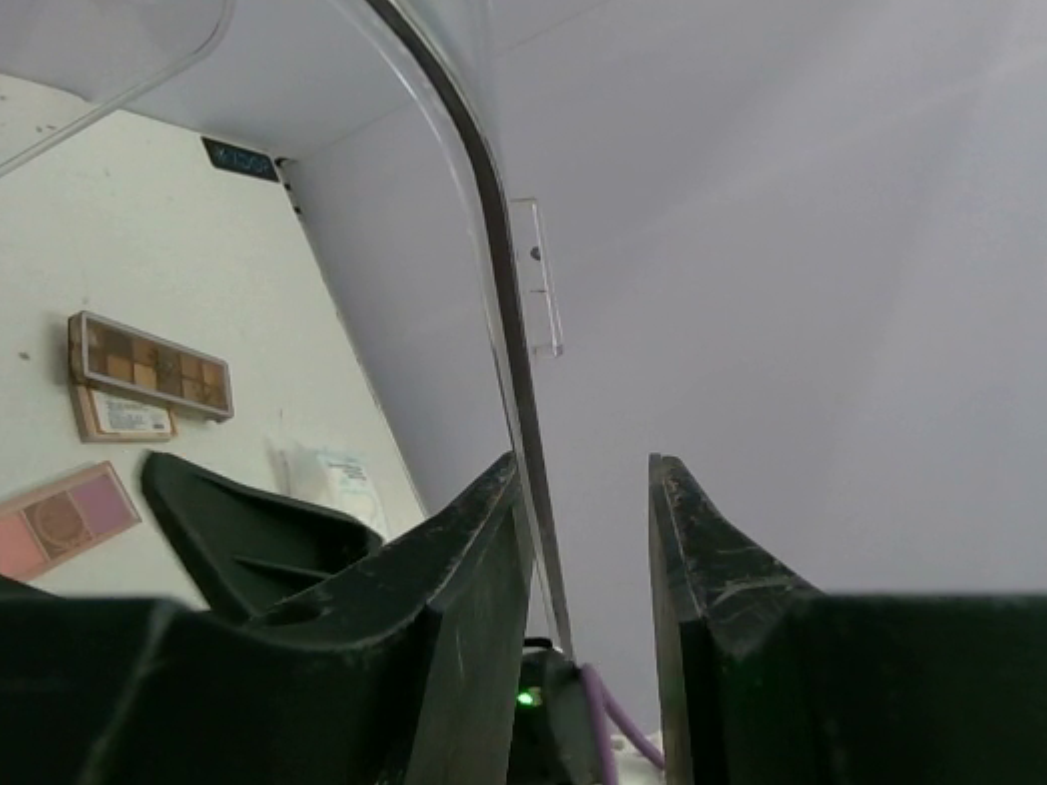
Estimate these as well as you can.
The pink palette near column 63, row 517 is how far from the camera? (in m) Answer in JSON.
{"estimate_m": 0.472}

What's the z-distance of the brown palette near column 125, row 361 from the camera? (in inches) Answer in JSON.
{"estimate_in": 21.5}

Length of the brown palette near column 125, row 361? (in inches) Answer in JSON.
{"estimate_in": 4.9}

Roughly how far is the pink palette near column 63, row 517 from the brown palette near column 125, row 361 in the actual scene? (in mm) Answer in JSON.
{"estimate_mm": 122}

